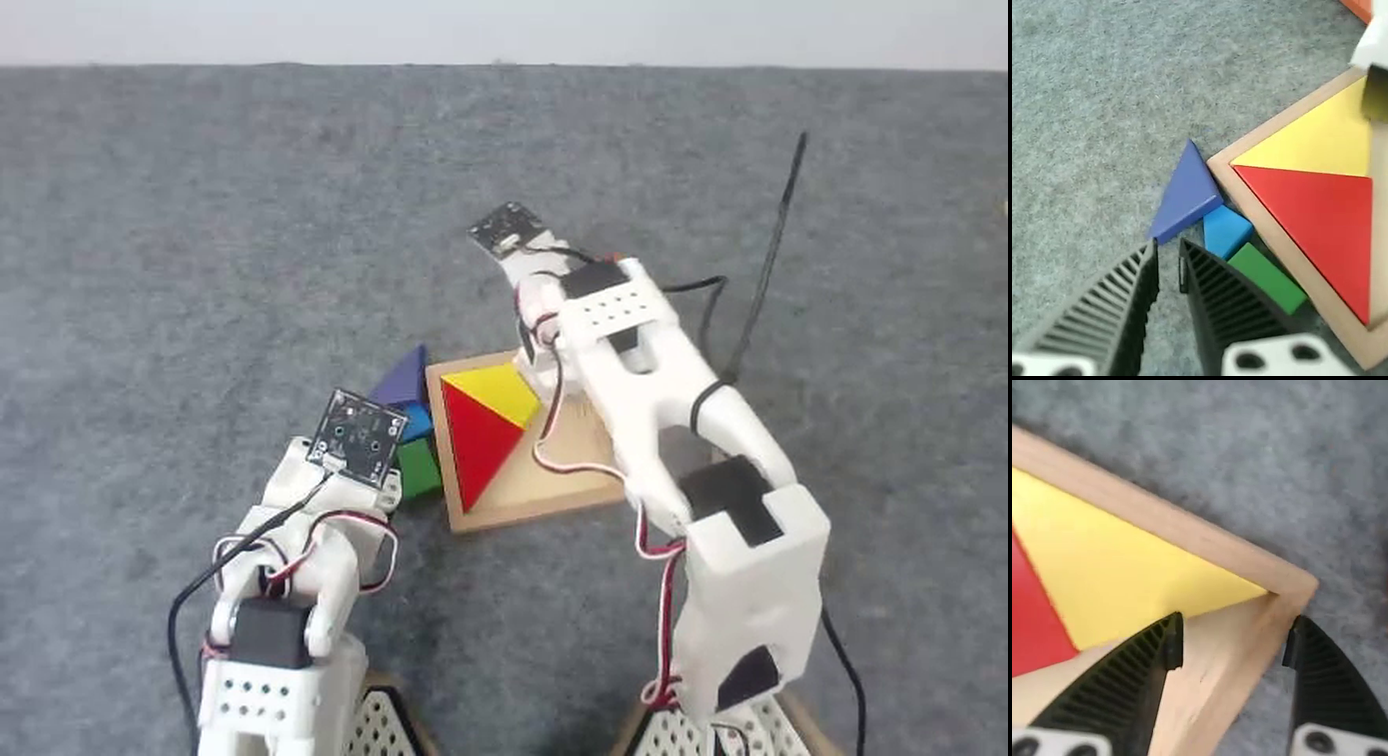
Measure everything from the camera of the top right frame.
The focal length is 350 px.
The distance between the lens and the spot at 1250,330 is 85 millimetres.
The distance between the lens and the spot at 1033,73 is 290 millimetres.
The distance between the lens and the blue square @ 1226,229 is 178 millimetres.
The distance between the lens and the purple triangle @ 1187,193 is 187 millimetres.
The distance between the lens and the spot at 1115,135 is 236 millimetres.
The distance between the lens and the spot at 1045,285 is 192 millimetres.
